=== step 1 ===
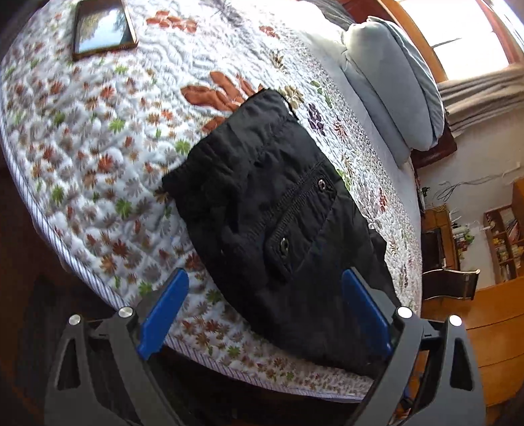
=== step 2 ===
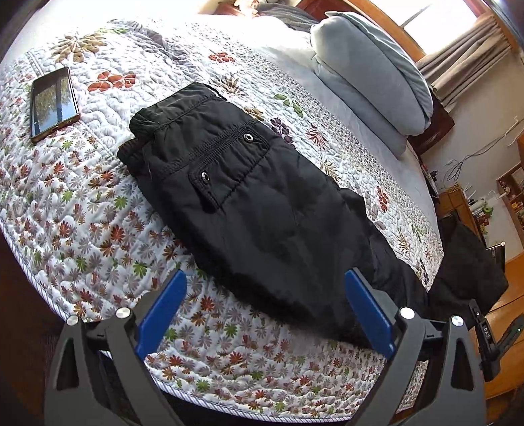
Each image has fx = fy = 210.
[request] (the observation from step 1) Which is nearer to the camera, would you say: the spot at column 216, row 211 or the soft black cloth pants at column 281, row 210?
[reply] It's the spot at column 216, row 211.
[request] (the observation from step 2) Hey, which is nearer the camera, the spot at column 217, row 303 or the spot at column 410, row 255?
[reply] Closer: the spot at column 217, row 303
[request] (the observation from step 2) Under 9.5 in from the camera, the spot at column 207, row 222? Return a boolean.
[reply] true
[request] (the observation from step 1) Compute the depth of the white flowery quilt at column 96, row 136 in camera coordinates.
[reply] It's roughly 4.3 in from the lens.
